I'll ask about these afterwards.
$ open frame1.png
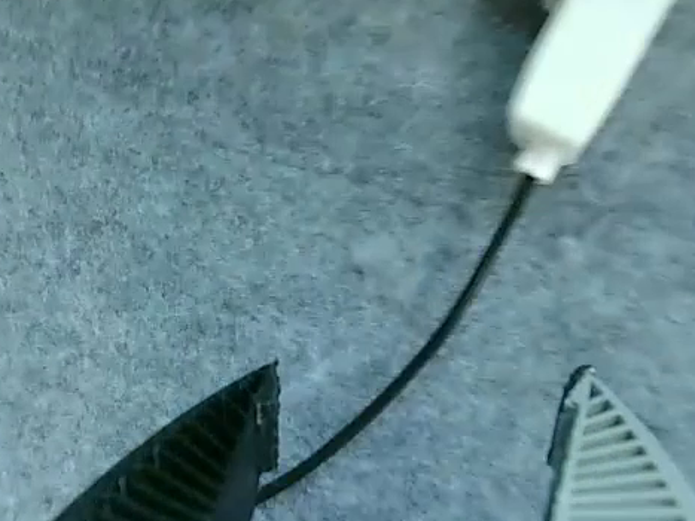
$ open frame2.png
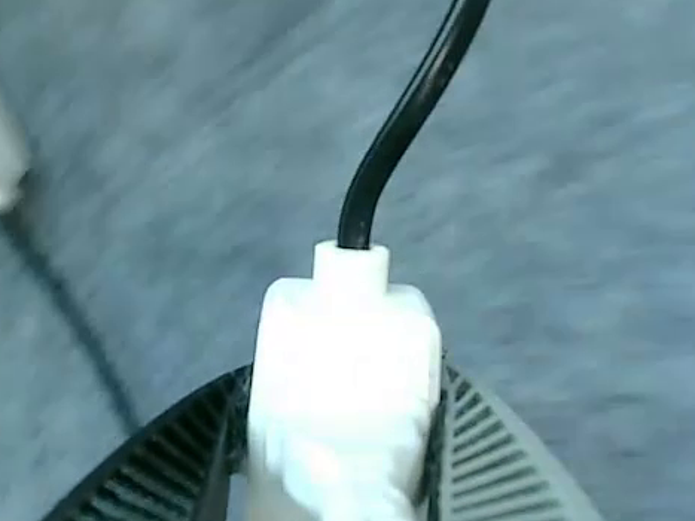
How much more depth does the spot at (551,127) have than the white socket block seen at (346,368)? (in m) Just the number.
0.054
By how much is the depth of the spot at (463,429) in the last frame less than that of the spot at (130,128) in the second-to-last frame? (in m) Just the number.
0.127
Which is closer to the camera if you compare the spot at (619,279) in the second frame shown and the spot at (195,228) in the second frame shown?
spot at (619,279) in the second frame shown
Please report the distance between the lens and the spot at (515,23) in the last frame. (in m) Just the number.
0.163
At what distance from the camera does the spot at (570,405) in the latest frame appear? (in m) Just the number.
0.179
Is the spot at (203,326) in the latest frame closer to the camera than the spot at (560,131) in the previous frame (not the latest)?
No
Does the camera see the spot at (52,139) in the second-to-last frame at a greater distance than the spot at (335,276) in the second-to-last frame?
Yes
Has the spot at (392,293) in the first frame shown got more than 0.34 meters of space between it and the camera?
No
